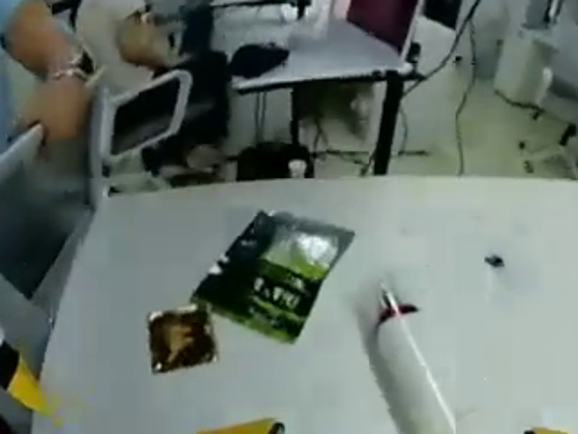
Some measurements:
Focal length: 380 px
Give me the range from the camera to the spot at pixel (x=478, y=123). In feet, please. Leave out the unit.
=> 8.0
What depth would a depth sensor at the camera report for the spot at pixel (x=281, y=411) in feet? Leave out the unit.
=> 0.9
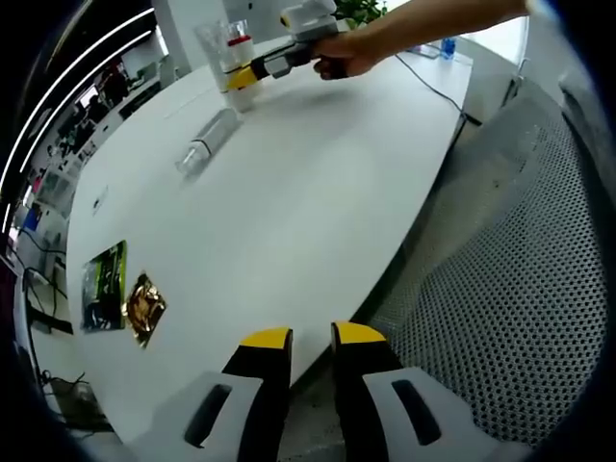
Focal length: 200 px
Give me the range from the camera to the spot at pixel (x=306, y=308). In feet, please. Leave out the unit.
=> 0.5
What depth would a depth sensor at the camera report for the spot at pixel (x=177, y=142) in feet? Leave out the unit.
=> 0.9
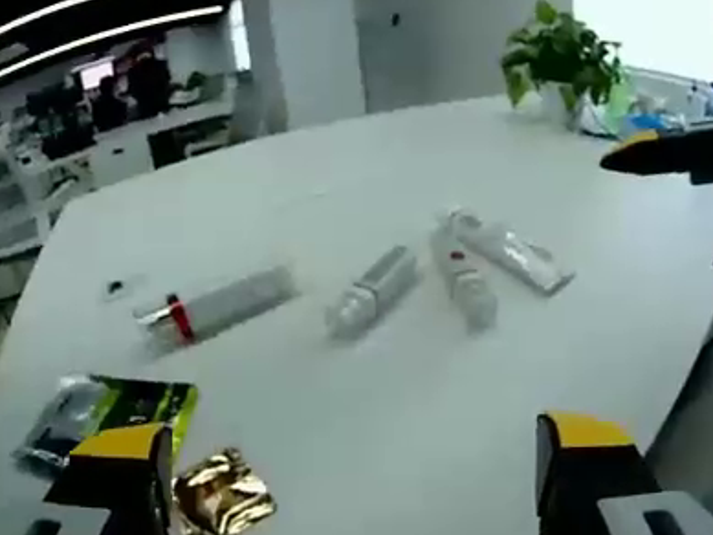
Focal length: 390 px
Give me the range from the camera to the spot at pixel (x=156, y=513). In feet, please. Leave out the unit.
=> 0.2
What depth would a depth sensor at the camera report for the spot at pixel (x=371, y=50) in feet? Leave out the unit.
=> 11.3
